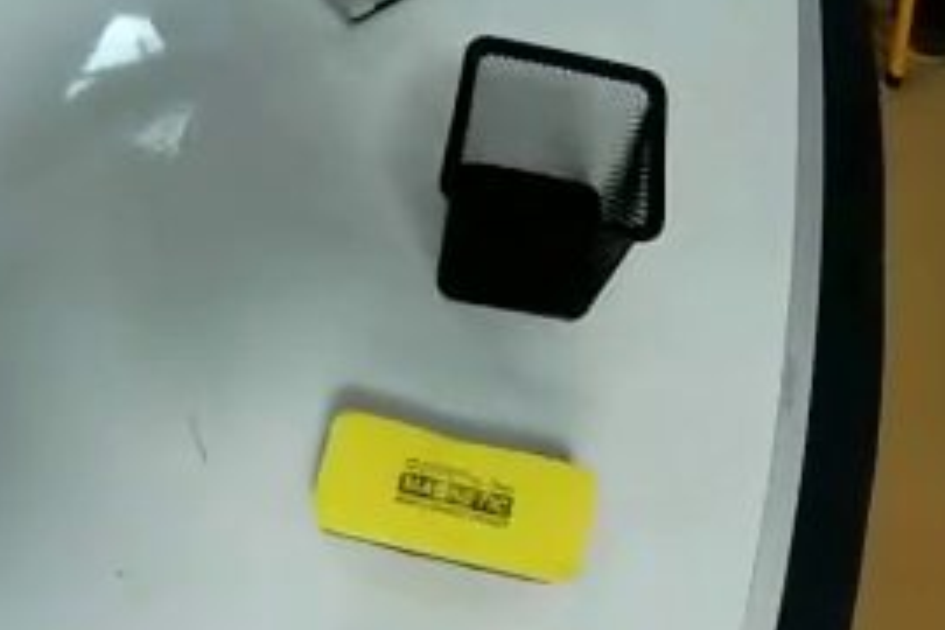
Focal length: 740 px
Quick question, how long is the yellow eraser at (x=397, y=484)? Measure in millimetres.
110mm.
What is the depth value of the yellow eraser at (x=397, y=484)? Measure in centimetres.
28.5cm.
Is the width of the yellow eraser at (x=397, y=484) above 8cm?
No.
